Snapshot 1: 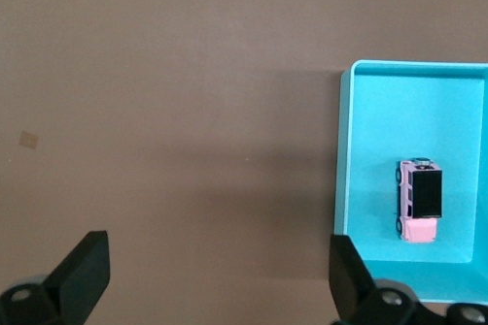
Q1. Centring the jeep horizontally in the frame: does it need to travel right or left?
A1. left

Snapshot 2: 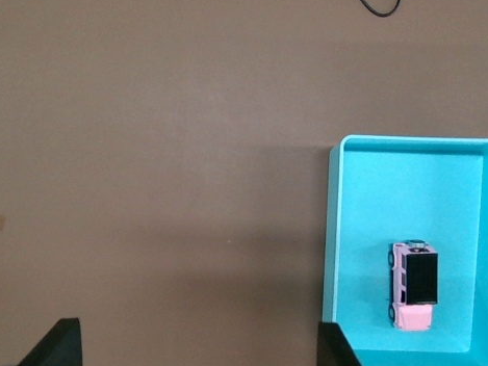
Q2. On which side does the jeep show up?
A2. right

